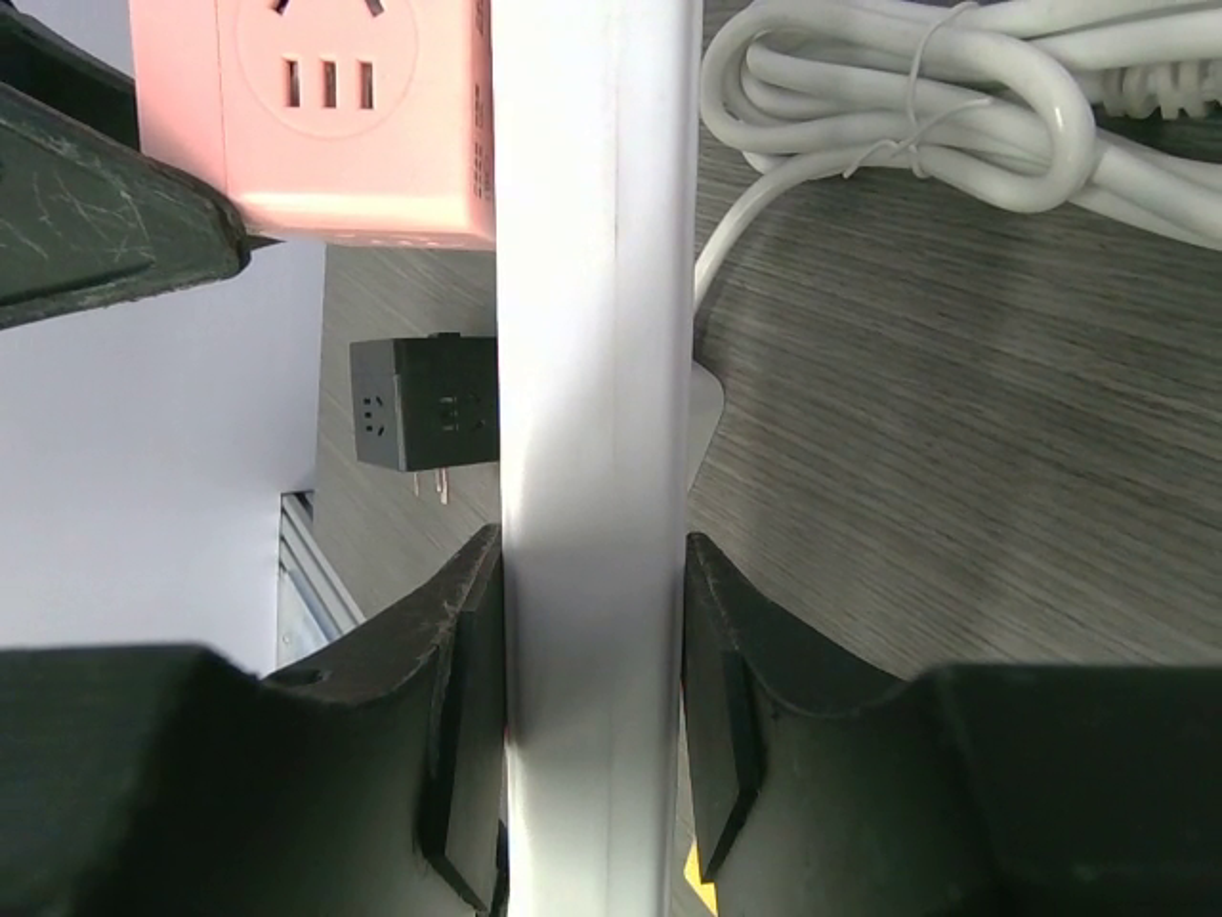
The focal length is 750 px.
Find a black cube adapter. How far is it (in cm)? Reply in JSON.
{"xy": [422, 390], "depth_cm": 33.0}
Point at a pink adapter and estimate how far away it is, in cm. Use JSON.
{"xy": [337, 115], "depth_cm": 12.6}
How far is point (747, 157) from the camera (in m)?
0.227
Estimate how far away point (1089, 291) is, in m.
0.167
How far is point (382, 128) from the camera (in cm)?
12.6
